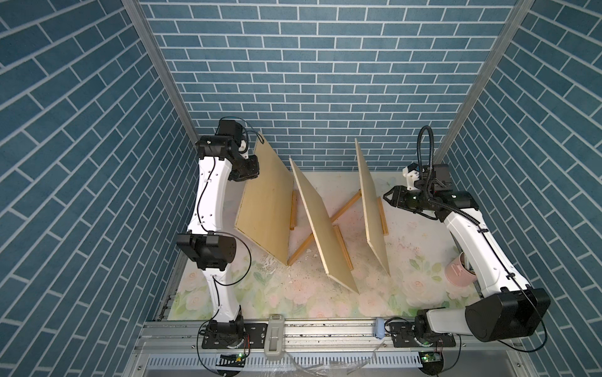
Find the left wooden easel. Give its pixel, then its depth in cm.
(293, 220), 96.7 cm
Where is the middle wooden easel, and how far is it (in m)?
(294, 221), 0.963 m
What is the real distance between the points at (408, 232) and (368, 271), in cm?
26.8
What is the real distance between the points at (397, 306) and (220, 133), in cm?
80.7
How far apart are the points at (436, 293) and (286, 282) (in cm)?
55.5
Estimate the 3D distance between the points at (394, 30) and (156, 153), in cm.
93.1
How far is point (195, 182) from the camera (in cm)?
113.0
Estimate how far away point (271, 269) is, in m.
0.896
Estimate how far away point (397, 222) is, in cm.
103.4
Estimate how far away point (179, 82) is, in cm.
90.4
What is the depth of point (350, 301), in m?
0.827
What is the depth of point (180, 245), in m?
0.494
